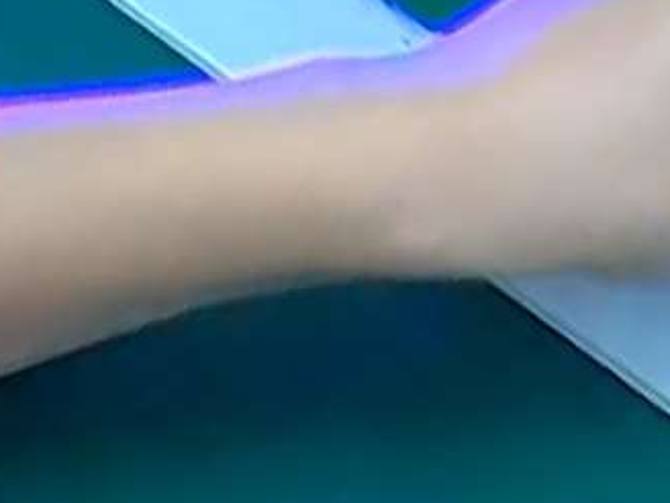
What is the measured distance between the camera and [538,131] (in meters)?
0.24

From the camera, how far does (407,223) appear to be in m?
0.24

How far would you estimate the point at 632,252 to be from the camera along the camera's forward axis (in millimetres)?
251

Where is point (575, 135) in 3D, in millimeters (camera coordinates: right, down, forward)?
(36, -17, 239)

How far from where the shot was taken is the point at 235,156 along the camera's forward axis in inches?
9.53

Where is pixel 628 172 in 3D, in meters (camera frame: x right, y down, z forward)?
(0.044, -0.012, 0.244)

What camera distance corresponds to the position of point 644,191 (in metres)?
0.25

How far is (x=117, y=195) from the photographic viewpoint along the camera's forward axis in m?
0.24

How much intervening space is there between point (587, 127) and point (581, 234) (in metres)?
0.02

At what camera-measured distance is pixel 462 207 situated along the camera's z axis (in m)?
0.24

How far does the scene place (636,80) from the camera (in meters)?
0.24

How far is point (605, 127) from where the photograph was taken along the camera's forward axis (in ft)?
0.79

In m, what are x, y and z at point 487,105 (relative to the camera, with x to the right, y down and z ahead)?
(0.023, -0.022, 0.236)

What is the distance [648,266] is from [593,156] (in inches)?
0.94
